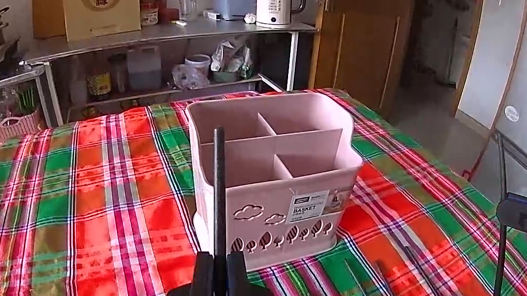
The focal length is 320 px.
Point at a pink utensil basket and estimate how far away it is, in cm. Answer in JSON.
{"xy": [292, 164], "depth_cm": 29.7}
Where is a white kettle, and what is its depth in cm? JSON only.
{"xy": [275, 11], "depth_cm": 113.9}
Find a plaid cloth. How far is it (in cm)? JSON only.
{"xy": [73, 240], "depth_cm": 32.8}
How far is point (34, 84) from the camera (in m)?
0.992
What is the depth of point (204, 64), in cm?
148.9
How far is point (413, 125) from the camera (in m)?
2.139
